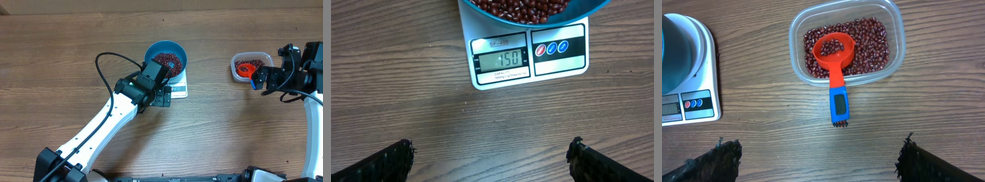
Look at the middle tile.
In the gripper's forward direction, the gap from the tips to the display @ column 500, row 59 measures 13 centimeters.
